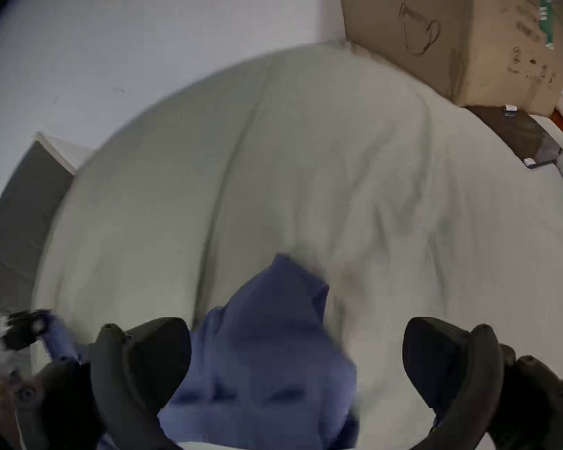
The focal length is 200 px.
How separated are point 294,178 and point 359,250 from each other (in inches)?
4.16

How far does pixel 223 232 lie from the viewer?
0.209 metres

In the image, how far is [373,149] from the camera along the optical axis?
0.700 feet

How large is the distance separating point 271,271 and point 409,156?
0.197m

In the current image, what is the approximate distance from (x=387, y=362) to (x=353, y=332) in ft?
0.119

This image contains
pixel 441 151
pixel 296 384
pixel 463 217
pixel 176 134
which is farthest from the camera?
pixel 176 134

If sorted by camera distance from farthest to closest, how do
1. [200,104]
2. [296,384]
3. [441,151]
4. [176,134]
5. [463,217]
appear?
[200,104], [176,134], [441,151], [463,217], [296,384]

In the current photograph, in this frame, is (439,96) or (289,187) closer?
(289,187)

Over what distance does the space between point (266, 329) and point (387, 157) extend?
0.214 m

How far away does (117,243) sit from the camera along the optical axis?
0.263m

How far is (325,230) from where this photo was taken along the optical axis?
179mm

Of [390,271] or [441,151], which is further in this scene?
[441,151]

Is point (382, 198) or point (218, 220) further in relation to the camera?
point (218, 220)

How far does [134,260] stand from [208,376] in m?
0.186

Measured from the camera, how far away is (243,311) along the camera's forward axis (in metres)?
0.160

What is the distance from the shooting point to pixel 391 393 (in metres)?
0.099

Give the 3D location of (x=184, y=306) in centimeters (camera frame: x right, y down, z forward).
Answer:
(-9.6, 7.9, 17.8)

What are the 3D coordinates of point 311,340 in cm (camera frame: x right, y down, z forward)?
(2.2, 9.0, 14.1)

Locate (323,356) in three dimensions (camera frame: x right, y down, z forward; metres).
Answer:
(0.029, 0.095, 0.125)

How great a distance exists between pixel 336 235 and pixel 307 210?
0.039m

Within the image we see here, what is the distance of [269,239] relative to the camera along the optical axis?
190 millimetres

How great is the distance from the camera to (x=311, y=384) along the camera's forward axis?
113 millimetres

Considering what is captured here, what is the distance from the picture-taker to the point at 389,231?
162 mm
